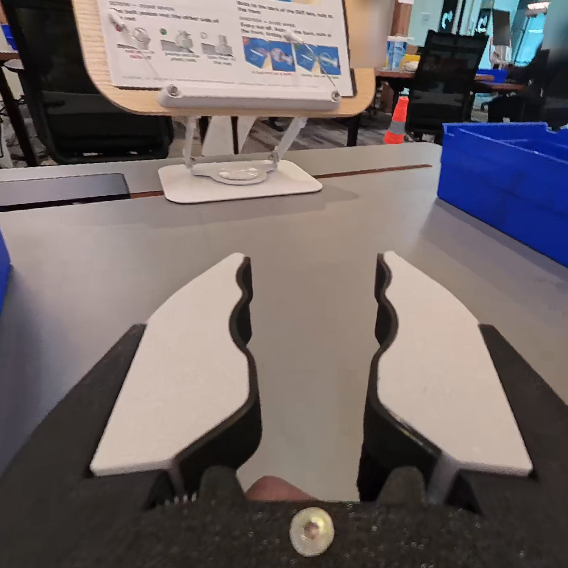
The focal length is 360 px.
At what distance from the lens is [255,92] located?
0.408m

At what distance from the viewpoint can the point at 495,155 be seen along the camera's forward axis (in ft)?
1.340

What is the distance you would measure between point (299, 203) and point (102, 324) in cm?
30.1

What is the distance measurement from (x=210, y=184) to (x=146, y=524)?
520 mm

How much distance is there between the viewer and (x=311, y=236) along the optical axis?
410 mm

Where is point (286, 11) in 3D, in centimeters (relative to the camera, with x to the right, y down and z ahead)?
(0.6, -33.1, 43.6)

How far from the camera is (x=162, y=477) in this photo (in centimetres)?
6.3

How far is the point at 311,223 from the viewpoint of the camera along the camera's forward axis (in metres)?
0.442

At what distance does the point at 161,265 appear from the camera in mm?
353

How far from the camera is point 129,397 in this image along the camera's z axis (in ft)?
0.249

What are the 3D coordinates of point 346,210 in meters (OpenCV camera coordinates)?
(0.087, -0.100, 0.477)

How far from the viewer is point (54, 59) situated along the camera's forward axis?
1.458 m

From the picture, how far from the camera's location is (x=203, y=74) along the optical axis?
0.408 metres

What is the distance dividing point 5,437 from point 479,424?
0.237 m

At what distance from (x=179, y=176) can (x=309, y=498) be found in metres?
0.502

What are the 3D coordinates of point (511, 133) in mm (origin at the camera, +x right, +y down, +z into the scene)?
(355, -235, 524)
